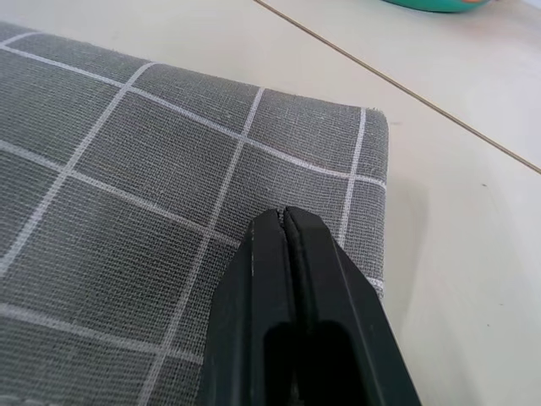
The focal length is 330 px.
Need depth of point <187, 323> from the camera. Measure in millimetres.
About 79 mm from the camera.
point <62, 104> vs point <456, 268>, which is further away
Point <456, 268> is further away.
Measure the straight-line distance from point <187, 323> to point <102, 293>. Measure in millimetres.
Roughly 21 mm.
